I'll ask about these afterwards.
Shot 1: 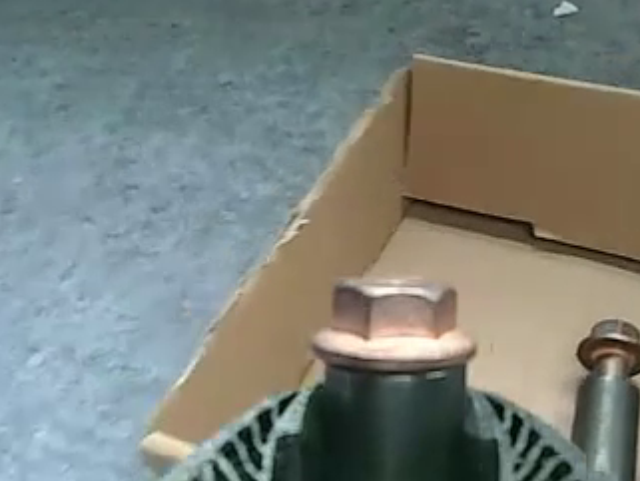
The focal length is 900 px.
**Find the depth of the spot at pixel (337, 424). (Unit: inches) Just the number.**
4.4

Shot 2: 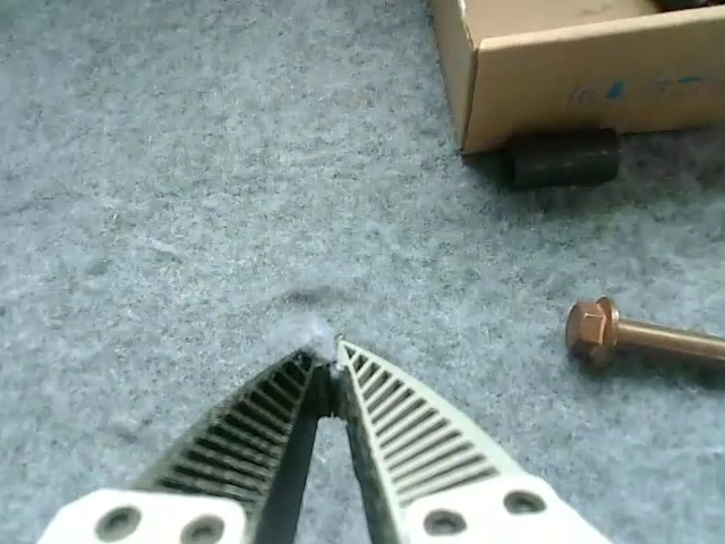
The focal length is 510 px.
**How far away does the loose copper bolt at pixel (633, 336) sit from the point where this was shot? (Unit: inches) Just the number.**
5.8

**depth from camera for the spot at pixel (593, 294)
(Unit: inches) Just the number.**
6.5

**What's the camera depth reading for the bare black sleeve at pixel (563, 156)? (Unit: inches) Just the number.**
6.6

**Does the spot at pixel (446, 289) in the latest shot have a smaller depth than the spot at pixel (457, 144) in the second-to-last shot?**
Yes.

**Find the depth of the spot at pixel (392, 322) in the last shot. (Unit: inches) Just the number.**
6.6

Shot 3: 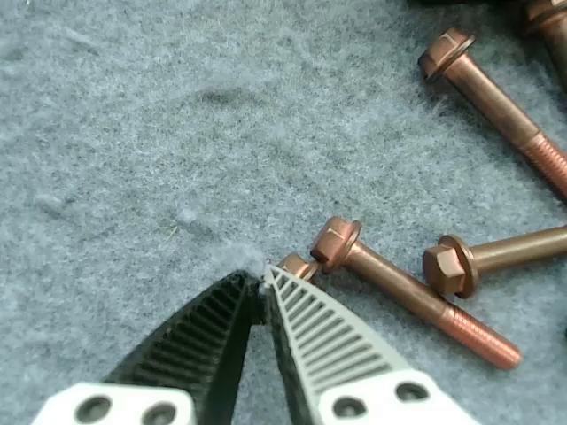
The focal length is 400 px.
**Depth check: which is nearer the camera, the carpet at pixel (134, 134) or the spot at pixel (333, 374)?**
spot at pixel (333, 374)

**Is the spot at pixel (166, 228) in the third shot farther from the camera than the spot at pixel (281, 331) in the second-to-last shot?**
No.

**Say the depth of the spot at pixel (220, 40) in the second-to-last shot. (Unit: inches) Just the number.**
8.9

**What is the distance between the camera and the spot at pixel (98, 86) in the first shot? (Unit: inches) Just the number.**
16.3

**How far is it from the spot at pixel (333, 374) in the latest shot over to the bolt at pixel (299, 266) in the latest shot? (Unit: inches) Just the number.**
2.0

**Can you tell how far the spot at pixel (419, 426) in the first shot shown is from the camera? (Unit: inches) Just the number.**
4.2

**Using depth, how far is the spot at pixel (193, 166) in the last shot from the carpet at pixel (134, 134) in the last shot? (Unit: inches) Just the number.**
1.0

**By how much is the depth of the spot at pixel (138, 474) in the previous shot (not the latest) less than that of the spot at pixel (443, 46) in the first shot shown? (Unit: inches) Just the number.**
9.0

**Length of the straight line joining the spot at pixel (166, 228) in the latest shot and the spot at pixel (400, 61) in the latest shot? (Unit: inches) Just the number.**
4.1

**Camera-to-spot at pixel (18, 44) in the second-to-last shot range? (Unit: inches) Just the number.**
9.5

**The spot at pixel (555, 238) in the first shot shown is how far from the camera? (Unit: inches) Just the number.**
11.4

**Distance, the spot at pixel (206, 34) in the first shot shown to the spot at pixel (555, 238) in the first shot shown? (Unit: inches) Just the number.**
8.3

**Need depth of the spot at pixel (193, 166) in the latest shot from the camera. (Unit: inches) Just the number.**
5.6

